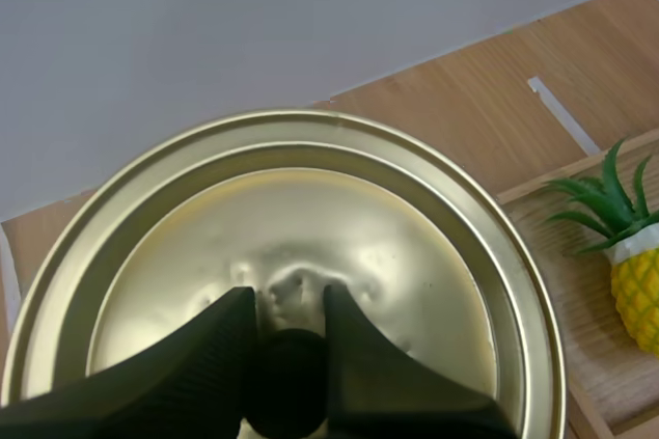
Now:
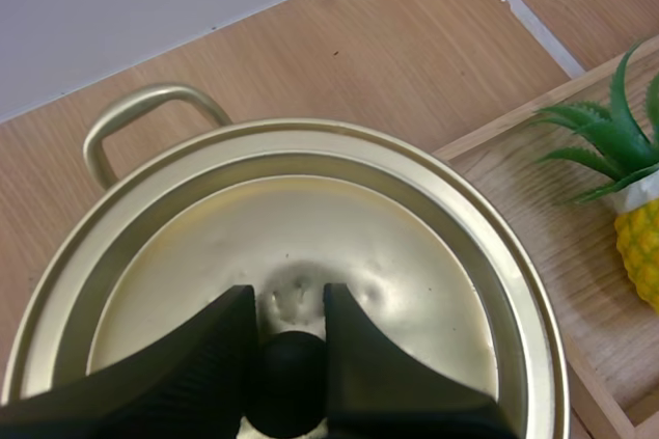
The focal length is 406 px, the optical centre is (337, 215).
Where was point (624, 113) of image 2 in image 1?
[614, 187]
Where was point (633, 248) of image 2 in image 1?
[620, 292]
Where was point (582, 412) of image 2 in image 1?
[575, 424]
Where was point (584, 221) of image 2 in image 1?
[589, 271]
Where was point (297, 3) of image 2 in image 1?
[370, 87]
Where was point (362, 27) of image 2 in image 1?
[419, 107]
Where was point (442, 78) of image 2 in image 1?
[479, 150]
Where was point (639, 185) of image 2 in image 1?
[624, 243]
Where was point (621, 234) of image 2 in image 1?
[612, 281]
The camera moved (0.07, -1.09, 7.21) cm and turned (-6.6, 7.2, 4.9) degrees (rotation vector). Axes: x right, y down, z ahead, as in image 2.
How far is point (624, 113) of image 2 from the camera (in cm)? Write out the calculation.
Same point in image 1: (614, 187)
Lens distortion: small
Without the rotation = (614, 187) rotated by (6.6, -7.2, -4.9) degrees = (544, 123)
Disparity in x = 544 - 624 = -80 px
Pixels from centre = 544 - 337 = 207 px
Depth = (focal length * move right - pixels from centre * move ahead) / disparity = (406 * 0.07 - 207 * 7.21) / (-80) = (28.42 - 1492.47) / (-80) = -1464.05 / (-80) = 18.3 cm
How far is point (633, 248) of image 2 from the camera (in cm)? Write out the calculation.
Same point in image 1: (620, 292)
Lens distortion: small
Without the rotation = (620, 292) rotated by (6.6, -7.2, -4.9) degrees = (550, 220)
Disparity in x = 550 - 633 = -83 px
Pixels from centre = 550 - 337 = 213 px
Depth = (focal length * move right - pixels from centre * move ahead) / disparity = (406 * 0.07 - 213 * 7.21) / (-83) = (28.42 - 1535.73) / (-83) = -1507.31 / (-83) = 18.2 cm
